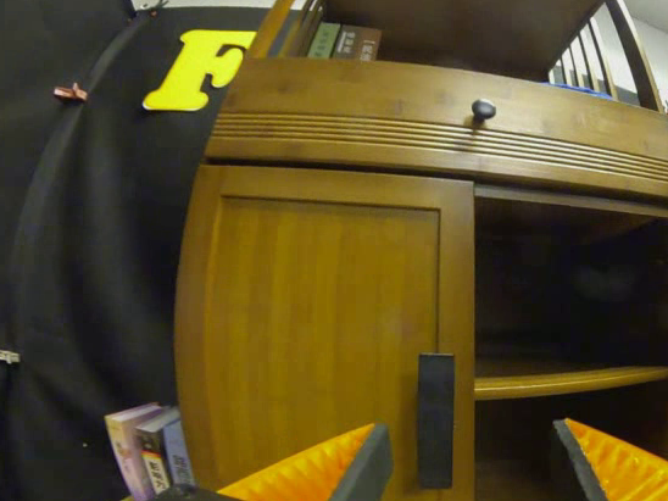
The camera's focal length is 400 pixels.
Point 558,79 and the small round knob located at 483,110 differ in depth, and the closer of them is the small round knob located at 483,110.
